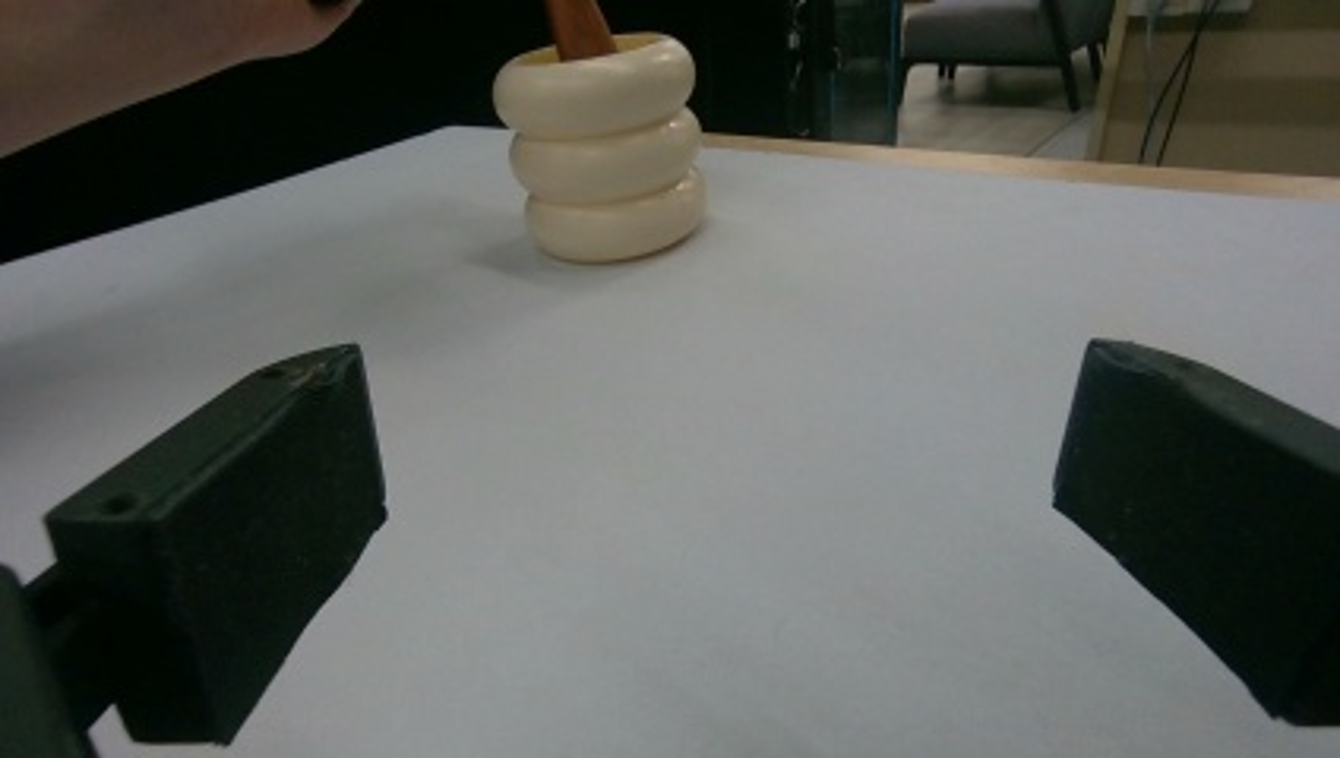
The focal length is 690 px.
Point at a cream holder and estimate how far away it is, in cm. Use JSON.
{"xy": [598, 118], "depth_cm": 32.0}
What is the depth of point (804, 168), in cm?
46.4
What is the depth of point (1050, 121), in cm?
281.5
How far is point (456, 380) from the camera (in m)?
0.286
